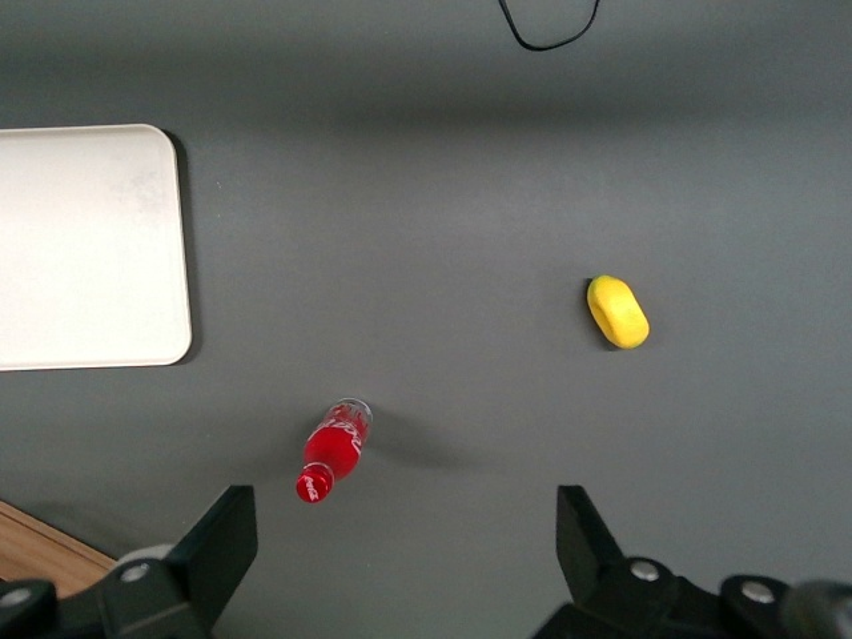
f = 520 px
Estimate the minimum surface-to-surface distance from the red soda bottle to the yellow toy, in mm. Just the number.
268

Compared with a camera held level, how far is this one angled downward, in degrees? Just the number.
84

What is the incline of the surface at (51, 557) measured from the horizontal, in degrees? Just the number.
87

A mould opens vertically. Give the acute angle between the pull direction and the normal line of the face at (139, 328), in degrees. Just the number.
1

